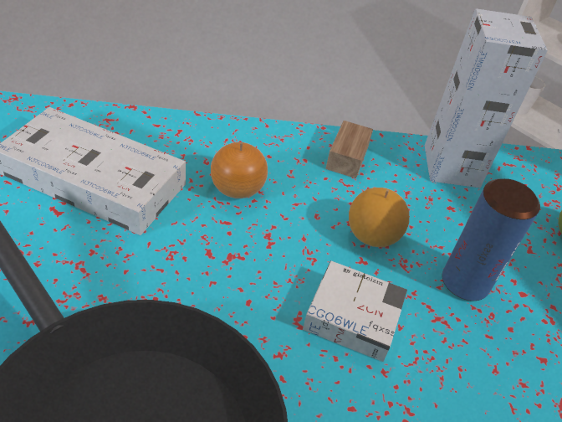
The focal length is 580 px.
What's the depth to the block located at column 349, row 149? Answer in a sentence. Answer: Looking through the camera, the block located at column 349, row 149 is about 72.2 cm away.
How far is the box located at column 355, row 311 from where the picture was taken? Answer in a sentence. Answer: The z-distance from the camera to the box located at column 355, row 311 is 55.9 cm.
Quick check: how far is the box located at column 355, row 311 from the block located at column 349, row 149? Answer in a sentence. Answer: Going straight from the box located at column 355, row 311 to the block located at column 349, row 149 covers 23.7 cm.
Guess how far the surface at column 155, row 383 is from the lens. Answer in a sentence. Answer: The camera sees the surface at column 155, row 383 at a depth of 51.1 cm.
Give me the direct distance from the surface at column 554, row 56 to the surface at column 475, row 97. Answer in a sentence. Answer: A string stretched from the surface at column 554, row 56 to the surface at column 475, row 97 would measure 106.5 cm.
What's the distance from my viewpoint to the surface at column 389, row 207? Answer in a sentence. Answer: The surface at column 389, row 207 appears at a camera distance of 61.7 cm.
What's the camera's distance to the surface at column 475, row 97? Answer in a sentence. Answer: The surface at column 475, row 97 sits 65.3 cm from the camera.
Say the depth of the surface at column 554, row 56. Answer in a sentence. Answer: The surface at column 554, row 56 has a depth from the camera of 154.5 cm.
